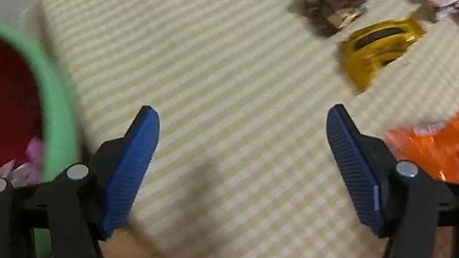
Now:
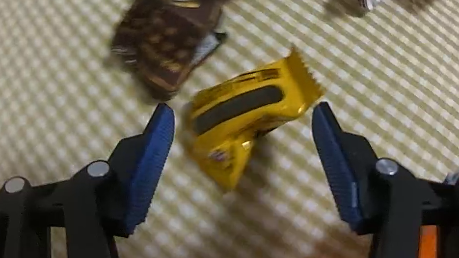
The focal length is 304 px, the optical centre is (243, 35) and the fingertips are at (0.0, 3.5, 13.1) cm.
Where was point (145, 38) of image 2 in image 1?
out of view
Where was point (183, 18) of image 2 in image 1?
out of view
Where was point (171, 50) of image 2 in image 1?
[345, 4]
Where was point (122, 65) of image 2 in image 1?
[303, 11]
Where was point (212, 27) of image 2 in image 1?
[365, 0]
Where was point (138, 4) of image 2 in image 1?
out of view
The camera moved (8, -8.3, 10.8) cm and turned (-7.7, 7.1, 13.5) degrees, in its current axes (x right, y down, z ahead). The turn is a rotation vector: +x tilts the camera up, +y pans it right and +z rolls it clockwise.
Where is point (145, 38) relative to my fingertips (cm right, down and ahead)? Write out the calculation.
Match in image 1: out of view, so can't triangulate
Estimated depth ≈ 14.5 cm
Right of the camera ≈ -4.9 cm
Down from the camera ≈ 0.1 cm
From the fingertips = (right, down, depth) - fingertips = (-4.9, 0.1, 14.5) - (0.0, 3.5, 13.1) = (-4.9, -3.4, 1.4) cm
Is that point where the fingertips would close? no
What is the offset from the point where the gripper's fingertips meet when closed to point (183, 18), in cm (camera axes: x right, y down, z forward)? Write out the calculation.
Match in image 1: out of view, so can't triangulate
Estimated depth ≈ 14.4 cm
Right of the camera = (x - centre x) * depth / focal length = (183 - 243) * 14.4 / 304 = -2.8 cm
Down from the camera = (y - centre y) * depth / focal length = (18 - 35) * 14.4 / 304 = -0.8 cm
From the fingertips = (right, down, depth) - fingertips = (-2.8, -0.8, 14.4) - (0.0, 3.5, 13.1) = (-2.8, -4.3, 1.3) cm
Is that point where the fingertips would close? no
